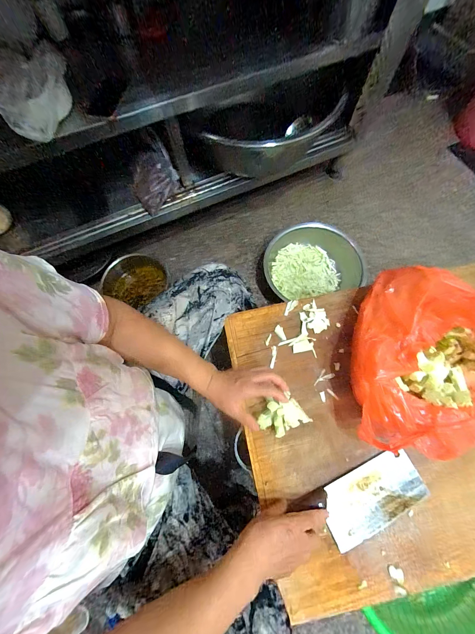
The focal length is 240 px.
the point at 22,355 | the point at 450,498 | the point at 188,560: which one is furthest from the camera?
the point at 450,498

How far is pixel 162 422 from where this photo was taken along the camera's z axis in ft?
1.30

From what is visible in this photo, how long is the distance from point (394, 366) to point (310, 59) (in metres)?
0.92

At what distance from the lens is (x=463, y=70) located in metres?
1.29

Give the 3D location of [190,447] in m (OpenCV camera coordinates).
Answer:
(-0.151, 0.420, 0.782)

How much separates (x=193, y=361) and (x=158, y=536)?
0.28 m

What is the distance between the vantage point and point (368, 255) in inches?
40.53

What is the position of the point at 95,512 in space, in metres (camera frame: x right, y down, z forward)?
(-0.138, 0.190, 0.236)

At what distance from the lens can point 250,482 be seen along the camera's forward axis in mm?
741

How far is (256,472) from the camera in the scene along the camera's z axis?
0.44m

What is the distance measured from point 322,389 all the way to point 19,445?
457 millimetres

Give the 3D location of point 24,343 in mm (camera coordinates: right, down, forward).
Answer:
(-181, 22, 205)

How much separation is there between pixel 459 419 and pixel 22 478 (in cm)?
52.2

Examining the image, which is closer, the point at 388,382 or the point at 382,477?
the point at 388,382

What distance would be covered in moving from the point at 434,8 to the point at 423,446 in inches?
80.25

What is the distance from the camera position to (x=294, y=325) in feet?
1.75

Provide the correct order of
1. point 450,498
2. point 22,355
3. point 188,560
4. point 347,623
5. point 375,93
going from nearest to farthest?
point 22,355, point 188,560, point 450,498, point 347,623, point 375,93

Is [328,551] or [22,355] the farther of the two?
[328,551]

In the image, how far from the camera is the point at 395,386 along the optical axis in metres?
0.38

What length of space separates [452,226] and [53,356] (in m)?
1.45

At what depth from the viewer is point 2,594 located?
0.535 ft

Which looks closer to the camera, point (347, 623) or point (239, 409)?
point (239, 409)

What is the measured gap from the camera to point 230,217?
3.518 feet
